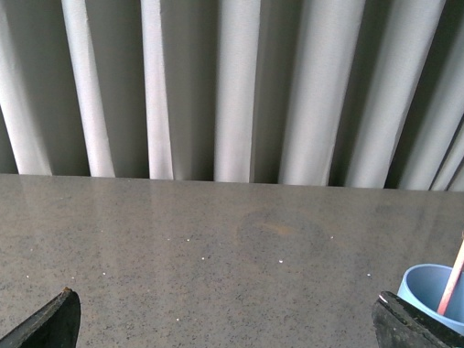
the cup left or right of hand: right
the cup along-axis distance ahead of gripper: 19.5 cm
